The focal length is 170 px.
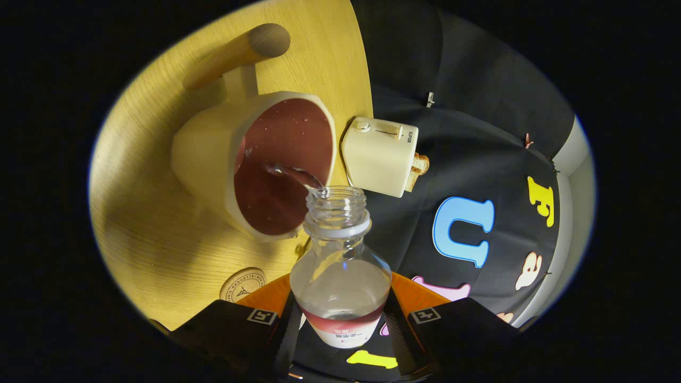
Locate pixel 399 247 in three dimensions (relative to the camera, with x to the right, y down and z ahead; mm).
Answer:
(204, 208, 600)

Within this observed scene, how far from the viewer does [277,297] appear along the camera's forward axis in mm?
90

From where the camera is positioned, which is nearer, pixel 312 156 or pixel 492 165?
pixel 312 156

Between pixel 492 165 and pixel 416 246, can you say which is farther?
pixel 492 165

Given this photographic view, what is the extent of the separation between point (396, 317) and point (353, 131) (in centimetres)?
37.8

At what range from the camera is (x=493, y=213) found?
1.855 ft

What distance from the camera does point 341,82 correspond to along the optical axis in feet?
1.02

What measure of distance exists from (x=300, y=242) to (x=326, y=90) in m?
0.34

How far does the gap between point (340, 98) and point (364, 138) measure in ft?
0.40

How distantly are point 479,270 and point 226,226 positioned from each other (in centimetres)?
81.0

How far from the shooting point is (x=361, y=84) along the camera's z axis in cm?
42.2

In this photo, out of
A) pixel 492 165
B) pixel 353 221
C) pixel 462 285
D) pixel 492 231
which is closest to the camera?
pixel 353 221

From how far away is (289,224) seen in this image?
0.289 feet

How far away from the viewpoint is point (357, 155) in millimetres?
362

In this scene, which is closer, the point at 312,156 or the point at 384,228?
the point at 312,156

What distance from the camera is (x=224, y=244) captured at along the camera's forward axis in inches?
5.85

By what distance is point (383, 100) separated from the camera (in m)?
0.93

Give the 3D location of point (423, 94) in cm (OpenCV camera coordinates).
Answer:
(47.6, -72.0, 79.0)

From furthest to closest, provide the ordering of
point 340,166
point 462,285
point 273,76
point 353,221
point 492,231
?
1. point 492,231
2. point 462,285
3. point 340,166
4. point 273,76
5. point 353,221

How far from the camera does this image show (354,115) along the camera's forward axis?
1.395ft

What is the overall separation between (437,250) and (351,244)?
0.62 m

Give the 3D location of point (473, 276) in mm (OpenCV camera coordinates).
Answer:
(518, 358, 486)

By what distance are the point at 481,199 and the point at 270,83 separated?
2.795 ft
